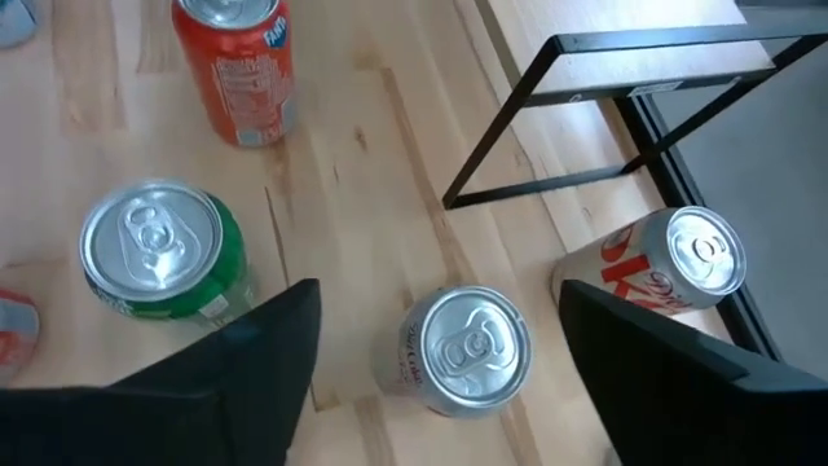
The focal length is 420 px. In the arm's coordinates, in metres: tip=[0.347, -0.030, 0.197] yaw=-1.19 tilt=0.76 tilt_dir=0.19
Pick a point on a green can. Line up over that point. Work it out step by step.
Green can: at (162, 253)
Going straight down, the gripper lands at: (397, 345)
Gap right in the image: about -0.103 m
Gap up in the image: about 0.031 m
Image right, in the arm's axes = (cos(yaw), sin(yaw)) = (cos(-1.19), sin(-1.19)) = (0.372, -0.928)
Image up, in the arm's axes = (-sin(yaw), cos(yaw)) = (0.928, 0.372)
Move = gap right * image right + gap up * image up = -0.103 * (0.372, -0.928) + 0.031 * (0.928, 0.372) = (-0.010, 0.107) m
Target = tip + move = (0.347, -0.030) + (-0.010, 0.107) = (0.337, 0.077) m
Length of the move = sqrt((-0.010)^2 + 0.107^2) = 0.107 m
Already lined up (within 0.02 m)? 0.107 >= 0.02, so no
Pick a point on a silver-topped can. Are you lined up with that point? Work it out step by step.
Silver-topped can: at (459, 350)
Going straight down, the gripper lands at: (397, 345)
Gap right in the image: about 0.026 m
Gap up in the image: about -0.003 m
Image right, in the arm's axes = (cos(yaw), sin(yaw)) = (cos(-1.19), sin(-1.19)) = (0.372, -0.928)
Image up, in the arm's axes = (-sin(yaw), cos(yaw)) = (0.928, 0.372)
Move = gap right * image right + gap up * image up = 0.026 * (0.372, -0.928) + (-0.003) * (0.928, 0.372) = (0.007, -0.025) m
Target = tip + move = (0.347, -0.030) + (0.007, -0.025) = (0.354, -0.055) m
Length of the move = sqrt(0.007^2 + (-0.025)^2) = 0.026 m
Lined up (within 0.02 m)? 0.026 >= 0.02, so no
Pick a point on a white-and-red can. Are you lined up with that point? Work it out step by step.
White-and-red can: at (679, 264)
Going straight down, the gripper lands at: (397, 345)
Gap right in the image: about 0.159 m
Gap up in the image: about 0.047 m
Image right, in the arm's axes = (cos(yaw), sin(yaw)) = (cos(-1.19), sin(-1.19)) = (0.372, -0.928)
Image up, in the arm's axes = (-sin(yaw), cos(yaw)) = (0.928, 0.372)
Move = gap right * image right + gap up * image up = 0.159 * (0.372, -0.928) + 0.047 * (0.928, 0.372) = (0.103, -0.130) m
Target = tip + move = (0.347, -0.030) + (0.103, -0.130) = (0.450, -0.160) m
Length of the move = sqrt(0.103^2 + (-0.130)^2) = 0.166 m
Lined up (within 0.02 m)? 0.166 >= 0.02, so no
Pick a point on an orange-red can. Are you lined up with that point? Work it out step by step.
Orange-red can: at (239, 65)
Going straight down, the gripper lands at: (397, 345)
Gap right in the image: about -0.094 m
Gap up in the image: about 0.153 m
Image right, in the arm's axes = (cos(yaw), sin(yaw)) = (cos(-1.19), sin(-1.19)) = (0.372, -0.928)
Image up, in the arm's axes = (-sin(yaw), cos(yaw)) = (0.928, 0.372)
Move = gap right * image right + gap up * image up = -0.094 * (0.372, -0.928) + 0.153 * (0.928, 0.372) = (0.107, 0.144) m
Target = tip + move = (0.347, -0.030) + (0.107, 0.144) = (0.454, 0.114) m
Length of the move = sqrt(0.107^2 + 0.144^2) = 0.179 m
Lined up (within 0.02 m)? 0.179 >= 0.02, so no
